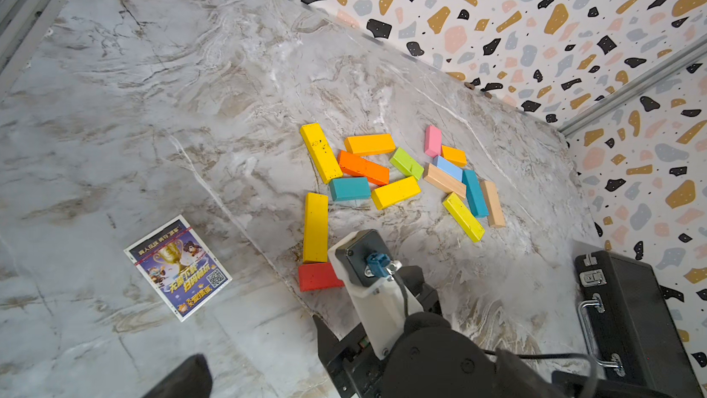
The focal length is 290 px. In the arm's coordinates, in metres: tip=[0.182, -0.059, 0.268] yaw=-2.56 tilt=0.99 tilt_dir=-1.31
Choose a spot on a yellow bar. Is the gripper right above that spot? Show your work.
Yellow bar: pixel (317, 200)
Where the gripper would land: (242, 358)
Error right in the picture ~ 0.067 m
Error up in the picture ~ 0.182 m
Picture right, in the arm's axes = (cos(yaw), sin(yaw)) = (cos(-2.56), sin(-2.56)) = (-0.836, -0.549)
Picture up, in the arm's axes = (-sin(yaw), cos(yaw)) = (0.549, -0.836)
Move = error right * picture right + error up * picture up = 0.067 * (-0.836, -0.549) + 0.182 * (0.549, -0.836) = (0.044, -0.189) m
Goal = tip + move = (0.182, -0.059) + (0.044, -0.189) = (0.226, -0.248) m
Distance to move = sqrt(0.044**2 + (-0.189)**2) = 0.194 m
Lined up (within 0.02 m)? 0.194 >= 0.02, so no
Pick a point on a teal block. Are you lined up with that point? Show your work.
Teal block: pixel (348, 189)
Where the gripper would land: (242, 358)
Error right in the picture ~ 0.114 m
Error up in the picture ~ 0.208 m
Picture right, in the arm's axes = (cos(yaw), sin(yaw)) = (cos(-2.56), sin(-2.56)) = (-0.836, -0.549)
Picture up, in the arm's axes = (-sin(yaw), cos(yaw)) = (0.549, -0.836)
Move = error right * picture right + error up * picture up = 0.114 * (-0.836, -0.549) + 0.208 * (0.549, -0.836) = (0.019, -0.236) m
Goal = tip + move = (0.182, -0.059) + (0.019, -0.236) = (0.201, -0.295) m
Distance to move = sqrt(0.019**2 + (-0.236)**2) = 0.237 m
Lined up (within 0.02 m)? 0.237 >= 0.02, so no
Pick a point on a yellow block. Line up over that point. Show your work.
Yellow block: pixel (317, 143)
Where the gripper would land: (242, 358)
Error right in the picture ~ 0.061 m
Error up in the picture ~ 0.269 m
Picture right, in the arm's axes = (cos(yaw), sin(yaw)) = (cos(-2.56), sin(-2.56)) = (-0.836, -0.549)
Picture up, in the arm's axes = (-sin(yaw), cos(yaw)) = (0.549, -0.836)
Move = error right * picture right + error up * picture up = 0.061 * (-0.836, -0.549) + 0.269 * (0.549, -0.836) = (0.097, -0.258) m
Goal = tip + move = (0.182, -0.059) + (0.097, -0.258) = (0.279, -0.317) m
Distance to move = sqrt(0.097**2 + (-0.258)**2) = 0.276 m
Lined up before moving (within 0.02 m)? 0.276 >= 0.02, so no
